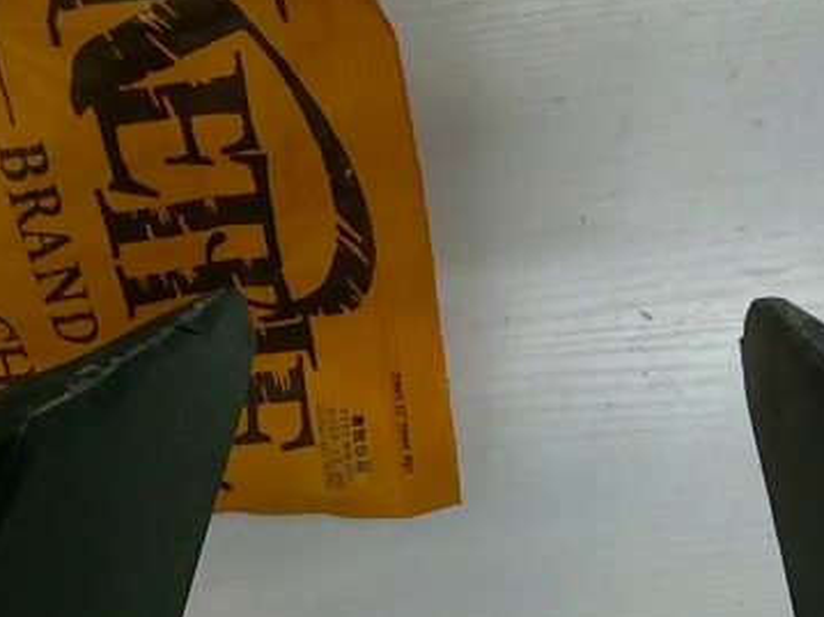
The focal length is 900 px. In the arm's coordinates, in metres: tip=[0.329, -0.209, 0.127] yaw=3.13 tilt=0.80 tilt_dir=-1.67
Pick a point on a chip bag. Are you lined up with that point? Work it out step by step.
Chip bag: at (79, 127)
Going straight down, the gripper lands at: (474, 240)
Gap right in the picture ~ -0.093 m
Gap up in the picture ~ 0.032 m
Picture right, in the arm's axes = (cos(yaw), sin(yaw)) = (cos(3.13), sin(3.13)) = (-1.000, 0.012)
Picture up, in the arm's axes = (-sin(yaw), cos(yaw)) = (-0.012, -1.000)
Move = gap right * picture right + gap up * picture up = -0.093 * (-1.000, 0.012) + 0.032 * (-0.012, -1.000) = (0.093, -0.033) m
Goal = tip + move = (0.329, -0.209) + (0.093, -0.033) = (0.422, -0.242) m
Distance to move = sqrt(0.093**2 + (-0.033)**2) = 0.099 m
Lined up (within 0.02 m)? 0.099 >= 0.02, so no
